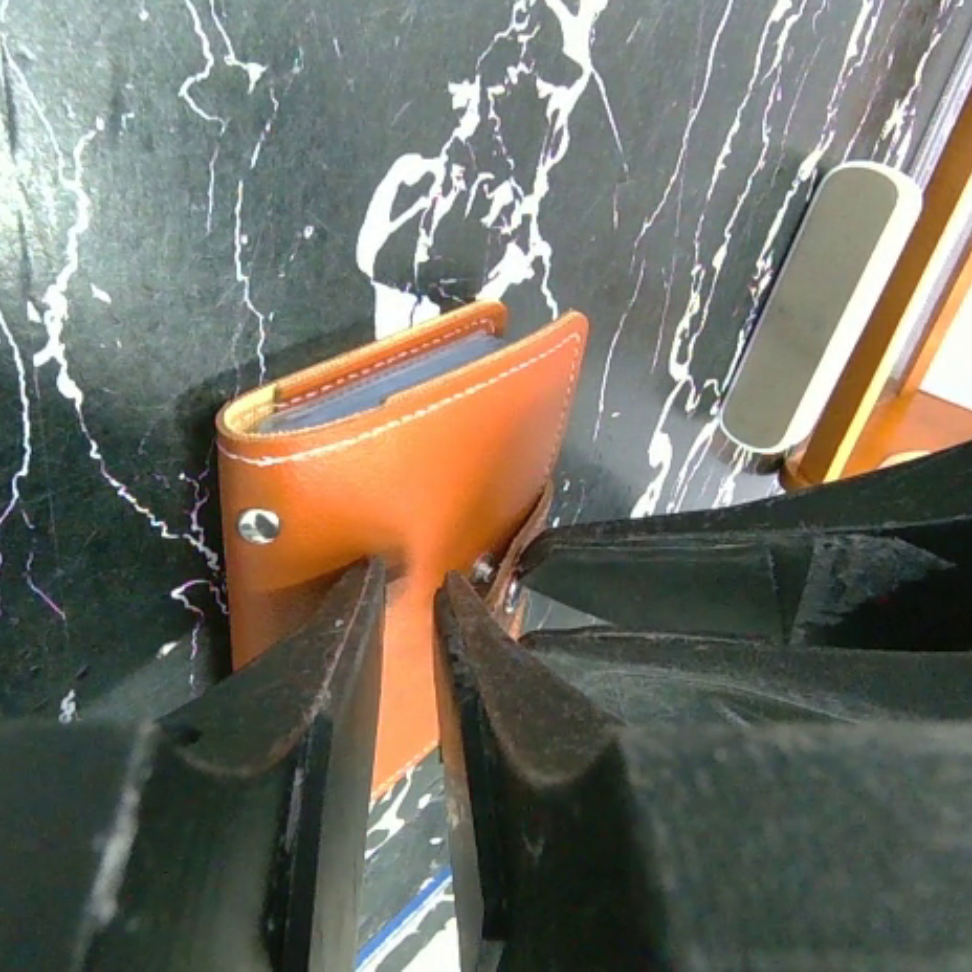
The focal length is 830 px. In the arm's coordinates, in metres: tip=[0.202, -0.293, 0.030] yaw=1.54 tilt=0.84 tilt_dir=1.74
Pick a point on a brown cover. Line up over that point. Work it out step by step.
Brown cover: at (430, 480)
Where the gripper would land: (396, 575)
Offset right in the picture ≈ 0.008 m
Offset up in the picture ≈ 0.018 m
Picture right, in the arm's axes = (cos(yaw), sin(yaw)) = (cos(1.54), sin(1.54)) = (0.031, 1.000)
Picture up, in the arm's axes = (-sin(yaw), cos(yaw)) = (-1.000, 0.031)
Move = offset right * picture right + offset up * picture up = 0.008 * (0.031, 1.000) + 0.018 * (-1.000, 0.031) = (-0.018, 0.009) m
New position = tip + move = (0.202, -0.293) + (-0.018, 0.009) = (0.184, -0.284) m
Length of the move = sqrt((-0.018)^2 + 0.009^2) = 0.02012 m
Lined up to begin with (within 0.02 m)? 0.02012 >= 0.02, so no
